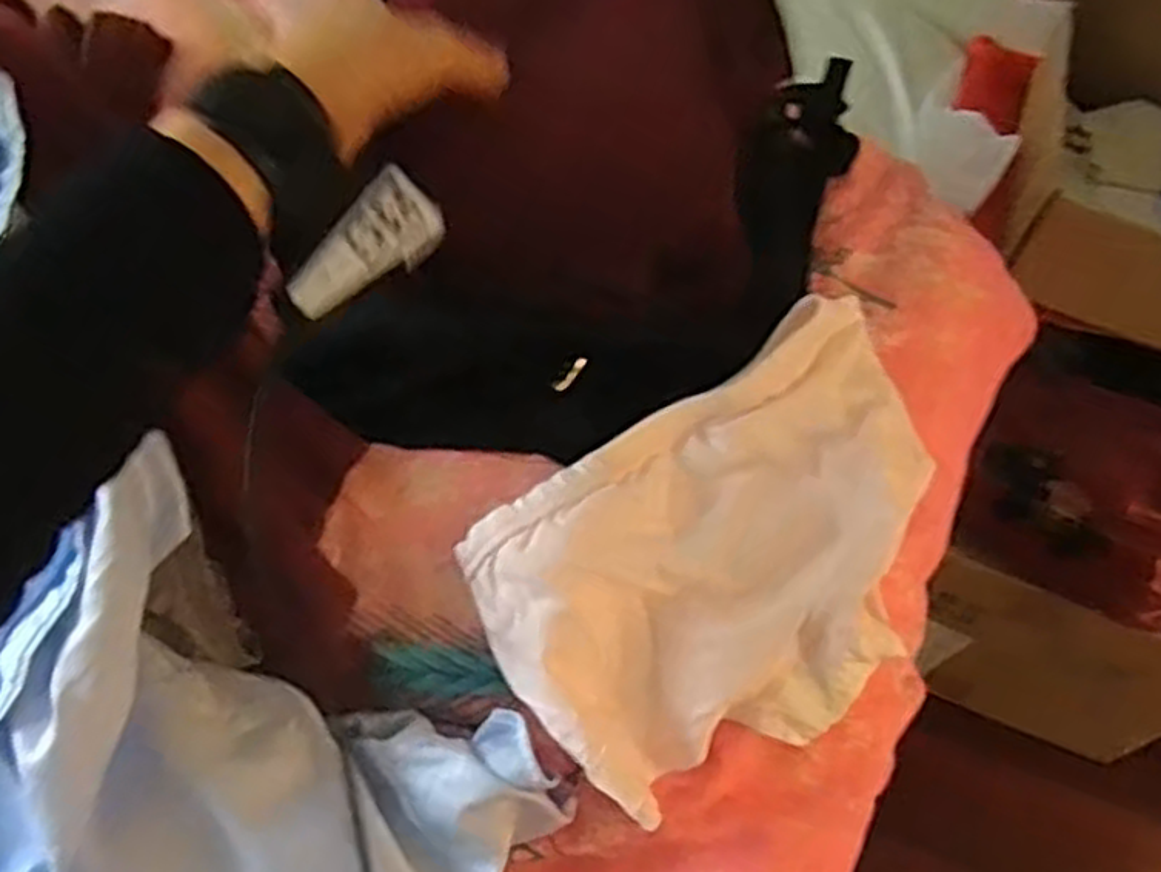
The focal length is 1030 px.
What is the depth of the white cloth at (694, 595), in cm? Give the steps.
Edge pixels: (515, 696), (913, 427)
Actual size ≈ 21.5 cm
Size in pixels = √((913 − 515)² + (696 − 427)²) = 480 px
Distance from the camera = focal length × actual size ÷ size in pixels = 1030 × 21.5 ÷ 480 = 46.1 cm
